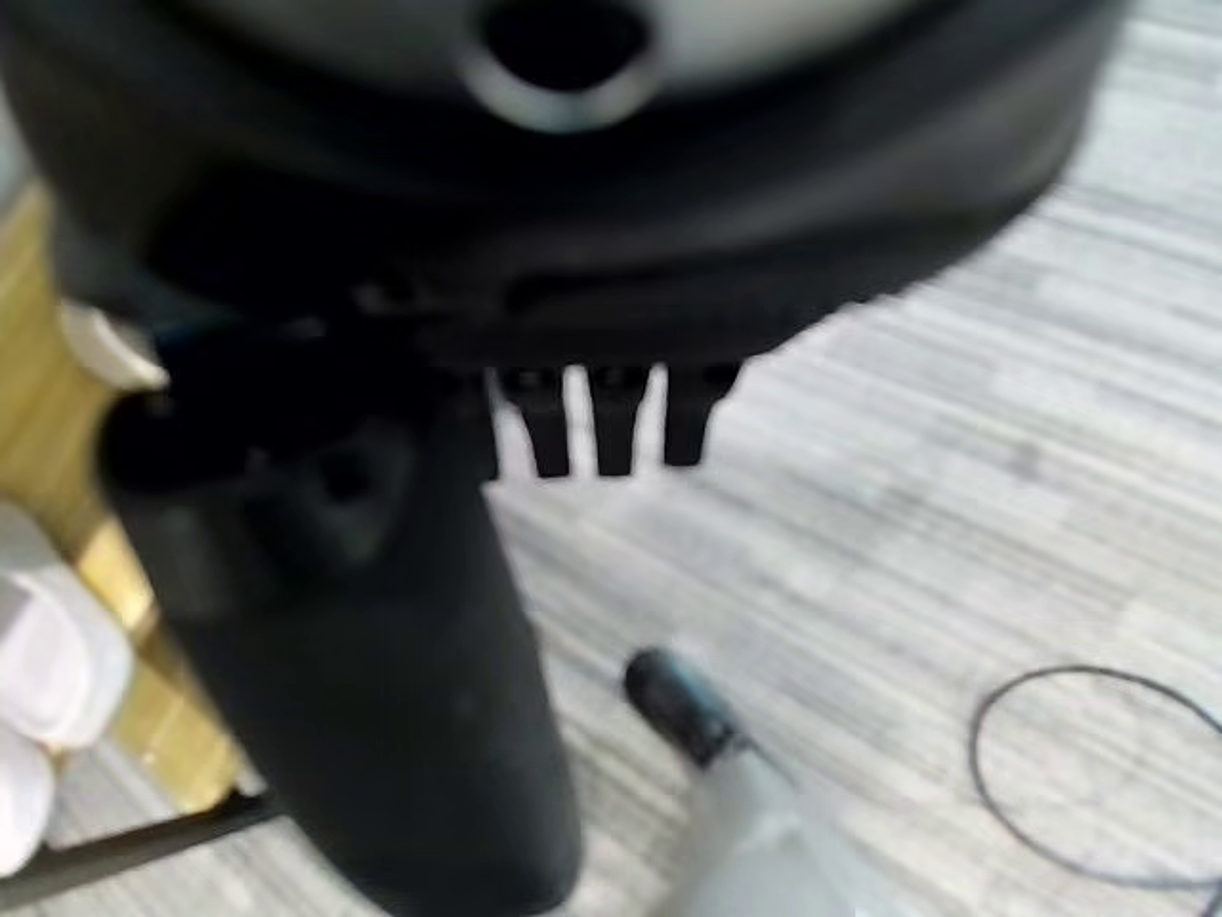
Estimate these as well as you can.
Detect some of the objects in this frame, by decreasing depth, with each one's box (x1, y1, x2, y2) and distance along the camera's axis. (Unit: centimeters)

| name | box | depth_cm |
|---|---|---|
| white plastic container | [0, 502, 134, 749] | 35.4 |
| white plastic container | [0, 728, 55, 877] | 34.7 |

